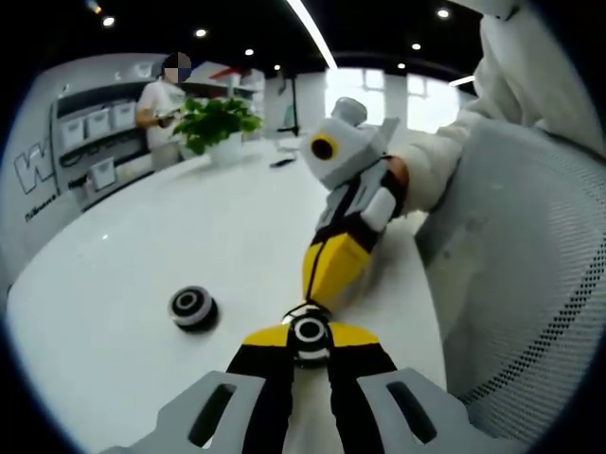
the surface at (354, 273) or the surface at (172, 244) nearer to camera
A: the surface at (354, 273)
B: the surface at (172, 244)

A

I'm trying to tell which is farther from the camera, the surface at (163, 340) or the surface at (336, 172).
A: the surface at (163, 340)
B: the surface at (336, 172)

B

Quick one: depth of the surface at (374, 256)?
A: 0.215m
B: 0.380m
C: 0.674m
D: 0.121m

A

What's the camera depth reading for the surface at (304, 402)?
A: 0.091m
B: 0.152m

A

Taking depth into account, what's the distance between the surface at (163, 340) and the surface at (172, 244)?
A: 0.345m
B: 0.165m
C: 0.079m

B

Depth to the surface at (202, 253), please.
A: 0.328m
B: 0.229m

B

